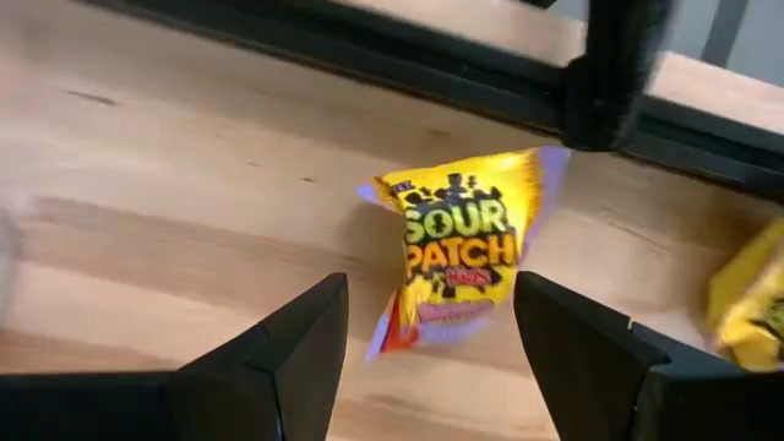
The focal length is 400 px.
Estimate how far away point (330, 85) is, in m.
0.15
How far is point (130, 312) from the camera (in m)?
0.15
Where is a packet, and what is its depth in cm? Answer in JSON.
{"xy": [469, 201], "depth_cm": 12.7}
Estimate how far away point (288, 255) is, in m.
0.15
